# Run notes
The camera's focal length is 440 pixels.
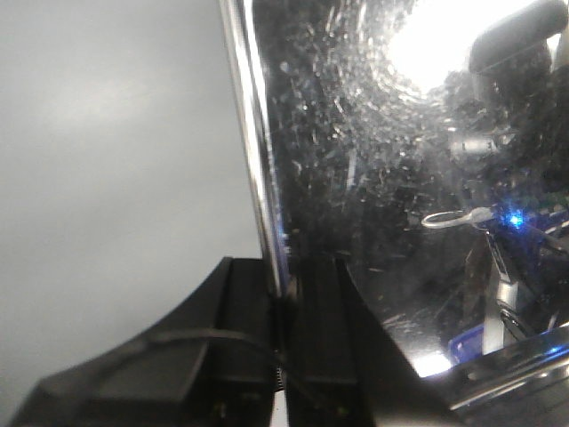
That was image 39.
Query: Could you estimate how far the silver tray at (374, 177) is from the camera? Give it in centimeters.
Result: From where the picture was taken, the silver tray at (374, 177) is about 14.9 cm away.
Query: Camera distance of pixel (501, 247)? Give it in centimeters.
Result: In camera coordinates, pixel (501, 247) has a depth of 17.7 cm.
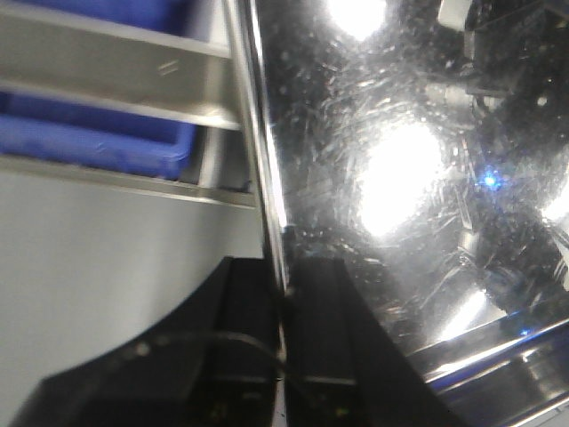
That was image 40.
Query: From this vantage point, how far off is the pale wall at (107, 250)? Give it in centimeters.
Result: The depth of the pale wall at (107, 250) is 92.9 cm.
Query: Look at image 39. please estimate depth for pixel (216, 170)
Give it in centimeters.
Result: The z-distance from the camera to pixel (216, 170) is 121.3 cm.
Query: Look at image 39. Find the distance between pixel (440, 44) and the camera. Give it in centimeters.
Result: The estimated depth of pixel (440, 44) from the camera is 14.3 cm.
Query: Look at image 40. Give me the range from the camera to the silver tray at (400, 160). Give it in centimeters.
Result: The estimated depth of the silver tray at (400, 160) from the camera is 14.6 cm.
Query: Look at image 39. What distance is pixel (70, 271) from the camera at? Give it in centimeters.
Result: Along the camera's viewing axis, pixel (70, 271) is 111.1 cm out.
